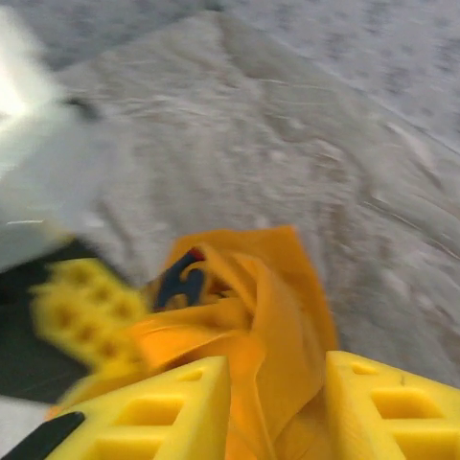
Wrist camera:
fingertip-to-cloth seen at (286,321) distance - 10.0 cm
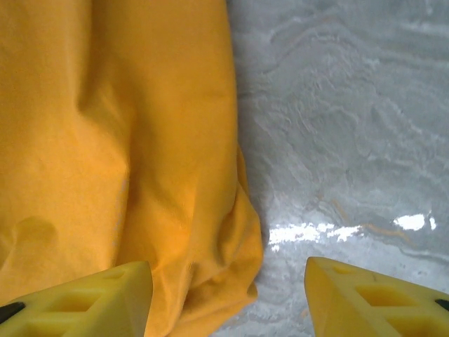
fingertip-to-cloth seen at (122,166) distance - 7.0 cm
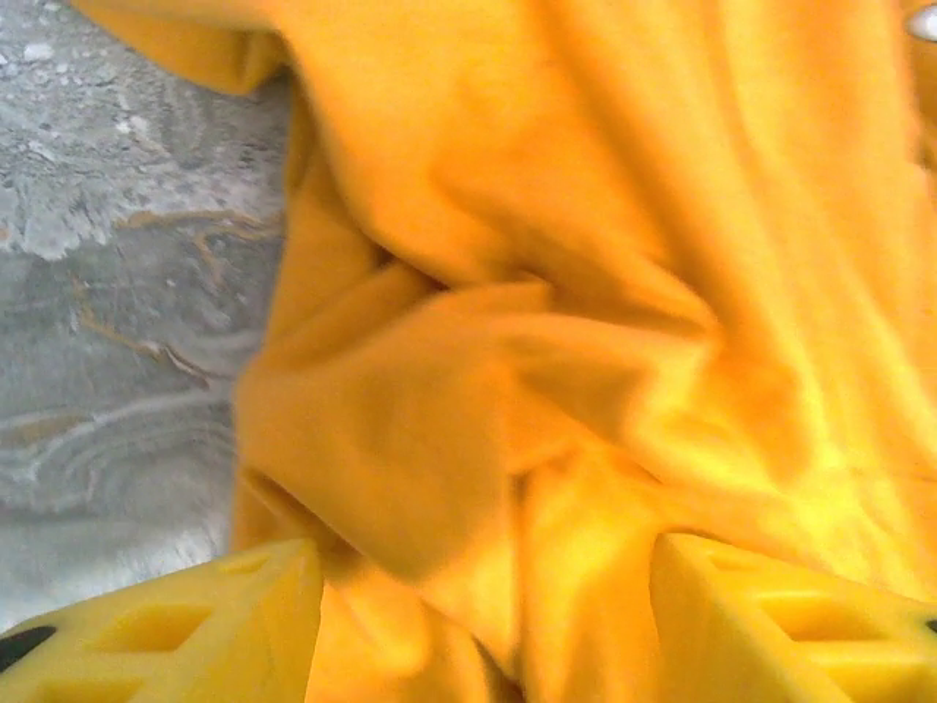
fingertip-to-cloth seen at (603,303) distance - 5.3 cm
